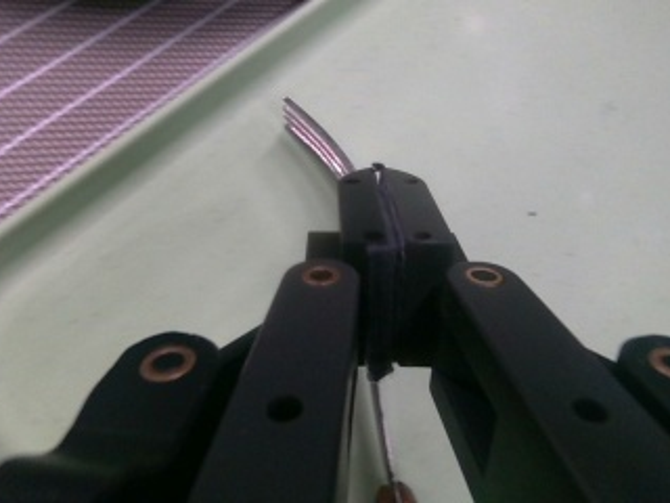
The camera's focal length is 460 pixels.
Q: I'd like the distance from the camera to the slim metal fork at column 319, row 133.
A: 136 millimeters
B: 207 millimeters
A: A
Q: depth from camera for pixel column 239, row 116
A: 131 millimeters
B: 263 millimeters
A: A
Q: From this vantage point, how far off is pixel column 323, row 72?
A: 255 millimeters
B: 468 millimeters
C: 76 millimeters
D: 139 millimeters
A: D
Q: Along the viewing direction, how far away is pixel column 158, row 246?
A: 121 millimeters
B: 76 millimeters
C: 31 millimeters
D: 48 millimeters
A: A
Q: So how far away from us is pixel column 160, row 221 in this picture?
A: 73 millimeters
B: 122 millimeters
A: B
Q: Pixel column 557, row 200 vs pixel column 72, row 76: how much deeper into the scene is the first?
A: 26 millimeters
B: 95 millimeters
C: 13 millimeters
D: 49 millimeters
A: A
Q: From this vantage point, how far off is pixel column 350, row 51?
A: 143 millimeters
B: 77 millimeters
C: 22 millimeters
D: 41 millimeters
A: A
